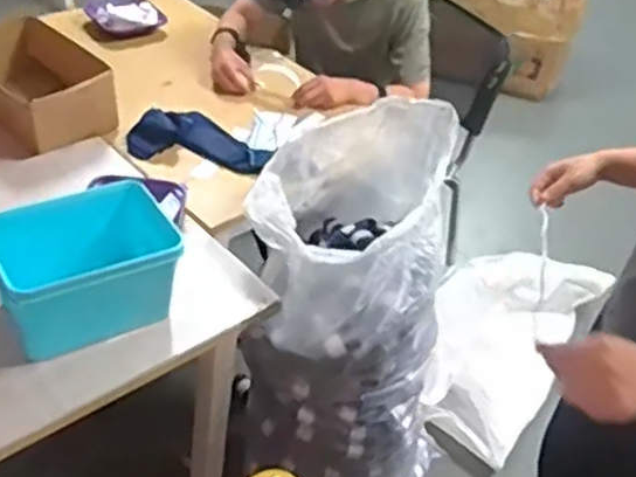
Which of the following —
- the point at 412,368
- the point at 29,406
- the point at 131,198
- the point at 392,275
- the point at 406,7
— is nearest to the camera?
the point at 29,406

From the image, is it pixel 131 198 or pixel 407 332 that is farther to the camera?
pixel 407 332

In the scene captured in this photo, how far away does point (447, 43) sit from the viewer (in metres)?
2.69

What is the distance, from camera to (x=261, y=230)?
1377 mm

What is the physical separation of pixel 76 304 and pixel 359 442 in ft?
2.49

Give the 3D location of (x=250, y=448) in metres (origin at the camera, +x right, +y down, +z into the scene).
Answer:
(-0.160, 0.499, 1.844)

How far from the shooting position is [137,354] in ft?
3.89

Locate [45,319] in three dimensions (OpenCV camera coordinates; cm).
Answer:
(-40.3, 12.0, 113.0)

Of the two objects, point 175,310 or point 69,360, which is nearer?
point 69,360

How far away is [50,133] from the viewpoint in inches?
61.92

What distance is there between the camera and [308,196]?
1.60 metres

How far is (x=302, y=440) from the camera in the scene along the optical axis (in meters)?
1.69

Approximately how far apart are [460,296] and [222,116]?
98.9 centimetres

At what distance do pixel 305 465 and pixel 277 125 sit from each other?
76.8 centimetres

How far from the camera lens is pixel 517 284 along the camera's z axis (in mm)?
2458

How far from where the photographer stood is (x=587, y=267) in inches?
96.92

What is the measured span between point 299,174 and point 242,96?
44.0 centimetres

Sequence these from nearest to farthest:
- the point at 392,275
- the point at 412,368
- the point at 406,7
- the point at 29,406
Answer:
the point at 29,406
the point at 392,275
the point at 412,368
the point at 406,7

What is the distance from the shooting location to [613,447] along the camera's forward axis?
4.869ft

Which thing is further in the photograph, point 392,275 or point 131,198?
point 392,275

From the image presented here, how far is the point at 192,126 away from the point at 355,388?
666mm

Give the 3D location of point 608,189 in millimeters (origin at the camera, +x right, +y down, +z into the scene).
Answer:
(860, -143, 2405)

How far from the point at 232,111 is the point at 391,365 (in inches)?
28.61
